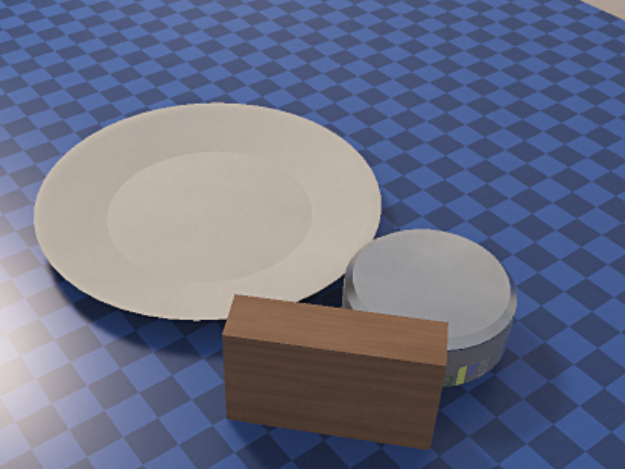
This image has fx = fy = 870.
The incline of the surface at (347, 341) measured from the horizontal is 0°.
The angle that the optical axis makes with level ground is 41°.
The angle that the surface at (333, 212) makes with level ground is 17°.
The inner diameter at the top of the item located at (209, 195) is 7.8 inches.
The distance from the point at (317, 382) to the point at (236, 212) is 6.5 inches.
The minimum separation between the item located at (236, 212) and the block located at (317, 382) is 1.1 inches.
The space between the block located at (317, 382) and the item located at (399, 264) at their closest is 0.3 inches.
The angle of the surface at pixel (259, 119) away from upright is 72°.
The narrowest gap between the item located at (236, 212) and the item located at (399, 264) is 0.2 inches.
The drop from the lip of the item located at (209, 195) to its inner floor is 0.5 inches.
